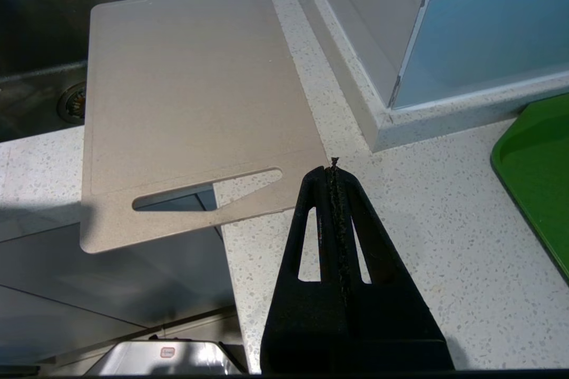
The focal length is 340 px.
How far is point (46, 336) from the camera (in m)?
0.77
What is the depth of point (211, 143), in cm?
36.4
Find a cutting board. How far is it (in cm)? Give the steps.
Location: (190, 95)
Opposite edges: (84, 126), (316, 126)
Apparent size = 316 - 84 = 232 px
Actual size: about 26.0 cm
Depth = focal length * actual size / apparent size = 340 * 26.0 / 232 = 38.1 cm
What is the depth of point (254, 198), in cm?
33.3
